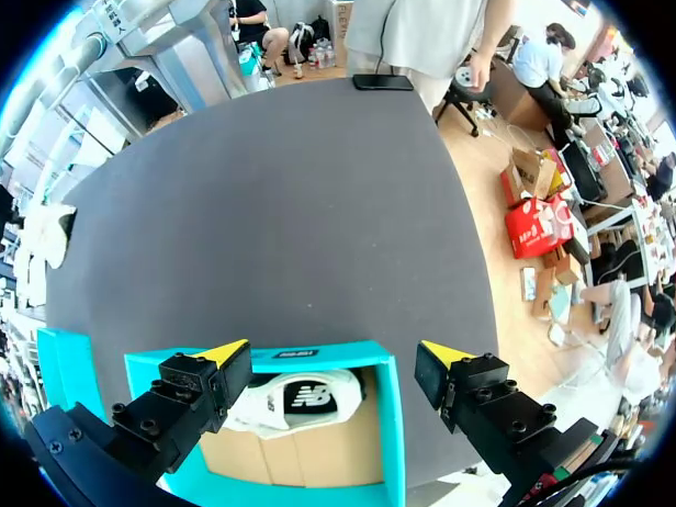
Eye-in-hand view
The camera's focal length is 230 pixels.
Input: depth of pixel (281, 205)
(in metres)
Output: Pixel (281, 205) has a depth from the camera of 0.408 m.
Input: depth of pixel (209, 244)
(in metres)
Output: Pixel (209, 244) has a depth from the camera of 0.393 m.
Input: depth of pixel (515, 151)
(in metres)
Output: Pixel (515, 151) has a depth from the camera of 1.048 m.
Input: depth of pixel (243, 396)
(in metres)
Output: Pixel (243, 396) has a depth from the camera of 0.235 m.
